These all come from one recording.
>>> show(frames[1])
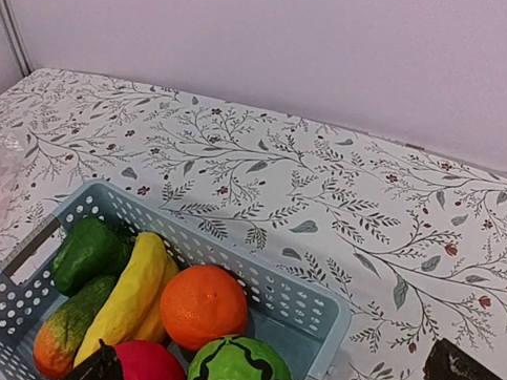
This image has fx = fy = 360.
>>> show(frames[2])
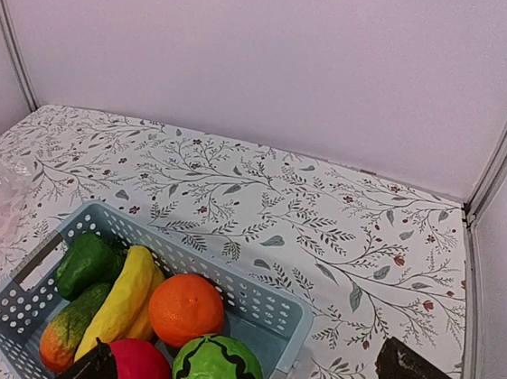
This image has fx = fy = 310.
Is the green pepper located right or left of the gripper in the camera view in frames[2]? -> left
